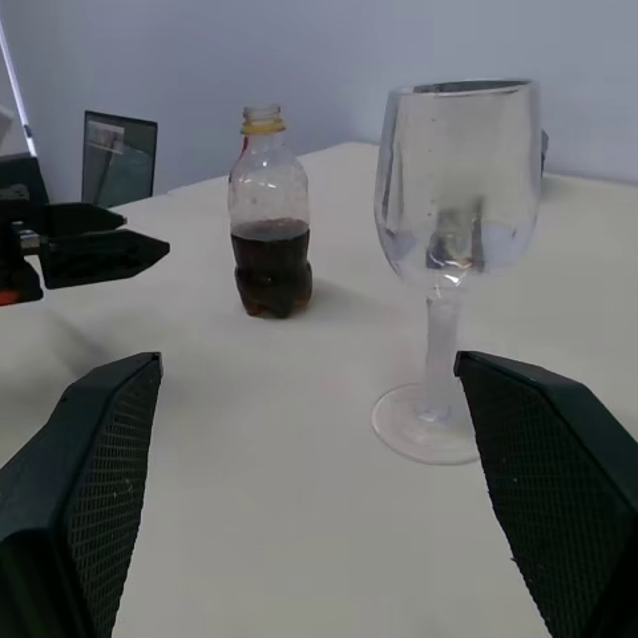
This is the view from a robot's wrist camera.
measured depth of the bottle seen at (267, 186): 0.357 m
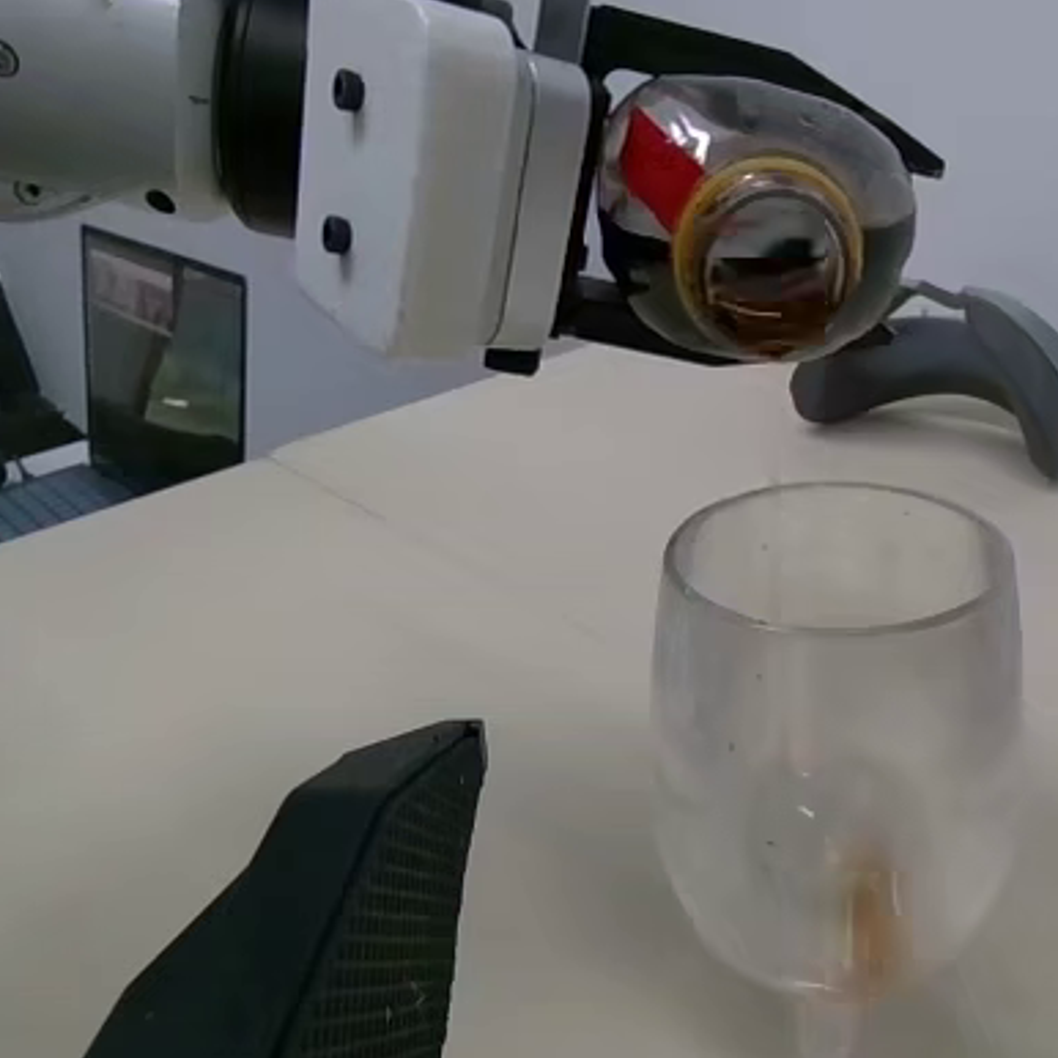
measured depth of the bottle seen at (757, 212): 0.151 m
